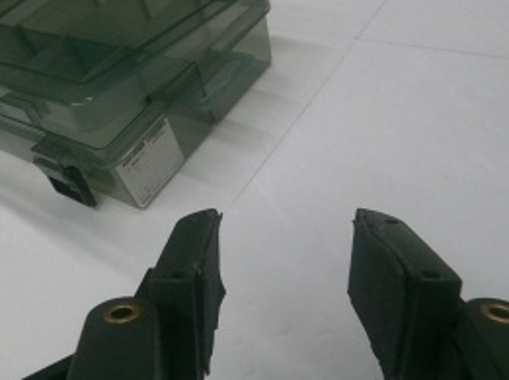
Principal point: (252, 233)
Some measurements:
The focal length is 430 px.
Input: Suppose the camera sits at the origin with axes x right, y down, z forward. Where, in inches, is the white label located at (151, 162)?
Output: -1.8, -1.3, 7.7
